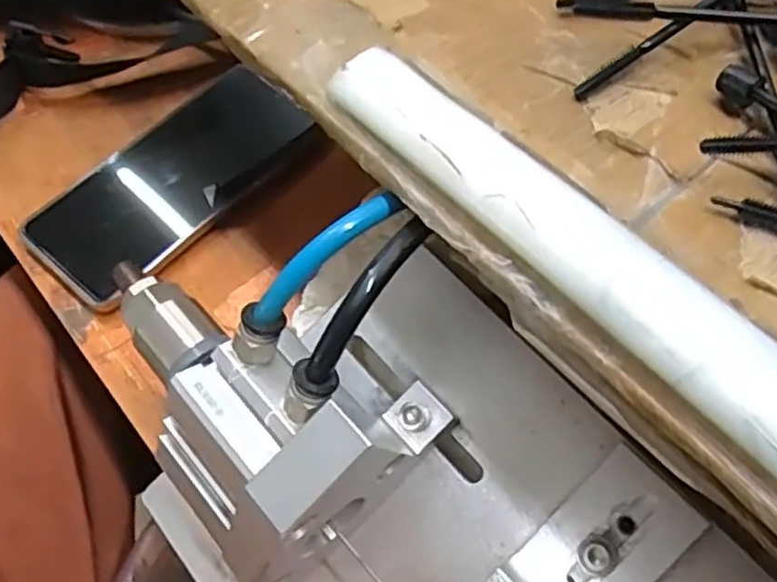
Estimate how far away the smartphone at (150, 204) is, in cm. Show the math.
Opposite edges: (55, 278), (283, 92)
True size parallel to the image plane ≈ 16.4 cm
Apparent size = √((283 - 55)² + (278 - 92)²) = 294 px
Focal length ≈ 710 px
Distance from the camera = focal length × true size / apparent size = 710 × 16.4 / 294 = 39.6 cm
